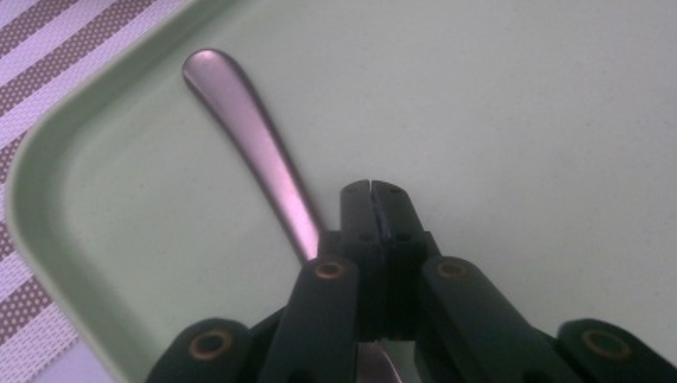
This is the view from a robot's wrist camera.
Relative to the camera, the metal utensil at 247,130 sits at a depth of 12.3 centimetres.
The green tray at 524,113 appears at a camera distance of 12.5 centimetres.
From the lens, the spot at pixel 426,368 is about 7.1 centimetres away.
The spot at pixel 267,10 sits 13.5 centimetres from the camera.
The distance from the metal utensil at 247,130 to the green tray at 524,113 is 9.4 centimetres.
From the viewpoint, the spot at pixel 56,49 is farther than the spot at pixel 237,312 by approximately 2.8 centimetres.
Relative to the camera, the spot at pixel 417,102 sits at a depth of 12.6 centimetres.
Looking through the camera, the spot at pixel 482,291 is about 6.5 centimetres away.
